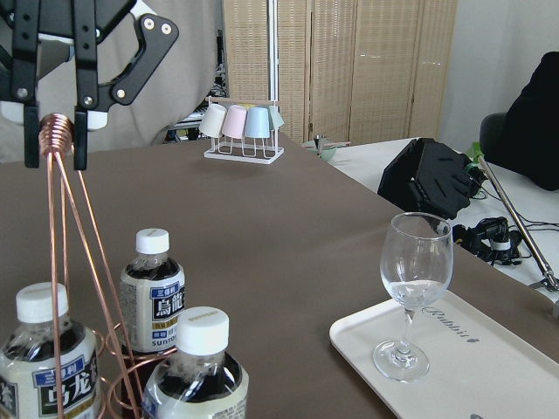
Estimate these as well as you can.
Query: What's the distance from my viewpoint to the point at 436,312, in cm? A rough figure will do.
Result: About 60 cm
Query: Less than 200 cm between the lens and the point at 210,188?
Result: Yes
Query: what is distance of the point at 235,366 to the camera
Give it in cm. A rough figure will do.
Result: About 28 cm
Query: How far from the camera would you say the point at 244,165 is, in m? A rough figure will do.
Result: About 1.20 m
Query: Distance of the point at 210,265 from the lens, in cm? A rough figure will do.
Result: About 72 cm
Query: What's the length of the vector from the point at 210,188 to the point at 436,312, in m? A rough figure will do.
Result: About 0.65 m
